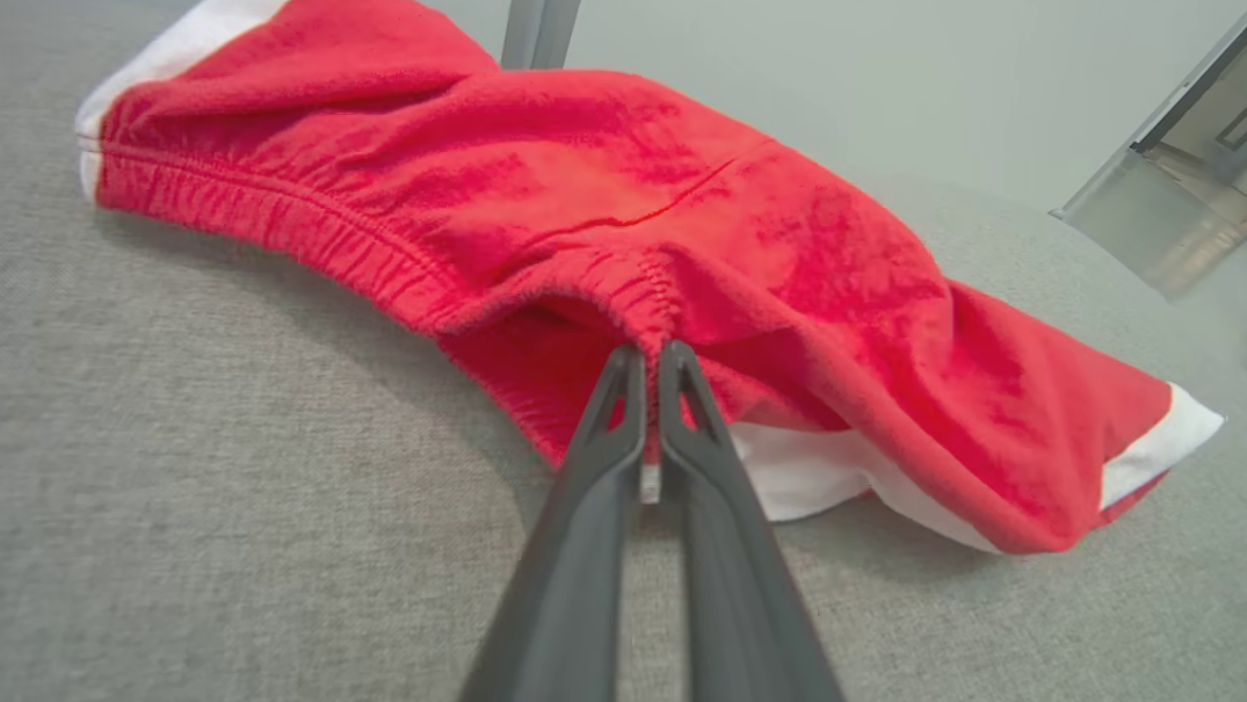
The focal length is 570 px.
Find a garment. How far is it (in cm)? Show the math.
Pixel: (632, 195)
Endpoints: (174, 24), (1083, 538)
Apparent span = sqrt((1083 - 174)^2 + (538 - 24)^2) = 1044 px
Actual span: about 29.4 cm
Depth = focal length * actual span / apparent span = 570 * 29.4 / 1044 = 16.1 cm
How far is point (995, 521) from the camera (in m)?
0.14
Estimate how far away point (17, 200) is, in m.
0.15
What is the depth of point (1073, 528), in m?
0.16
